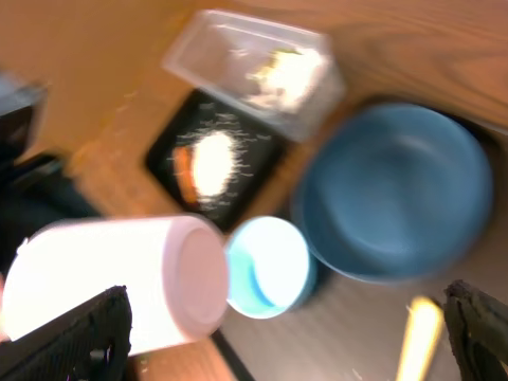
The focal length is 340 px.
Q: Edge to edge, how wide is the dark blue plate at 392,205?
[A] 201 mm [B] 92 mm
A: [A] 201 mm
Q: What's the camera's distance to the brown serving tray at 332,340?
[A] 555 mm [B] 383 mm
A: [B] 383 mm
